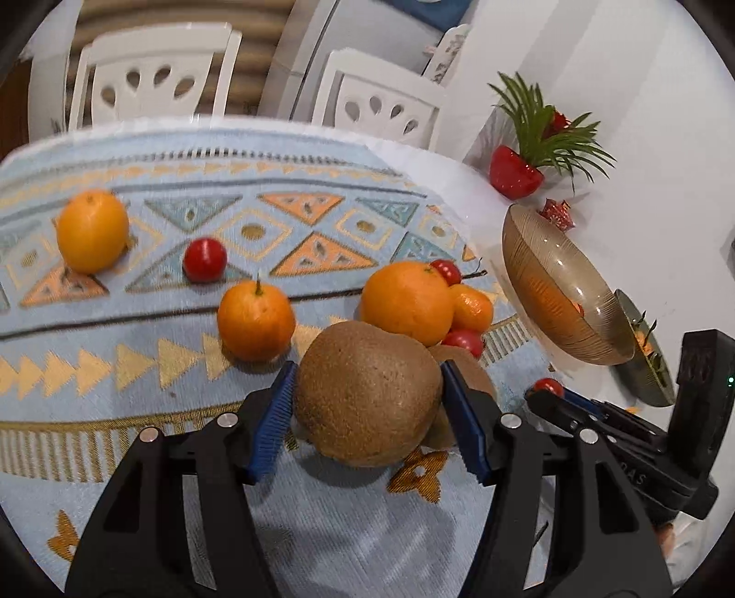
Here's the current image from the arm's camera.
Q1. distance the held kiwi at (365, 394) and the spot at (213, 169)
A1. 24.8cm

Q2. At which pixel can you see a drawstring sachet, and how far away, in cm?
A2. no drawstring sachet visible

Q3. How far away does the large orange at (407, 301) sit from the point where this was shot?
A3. 15.3cm

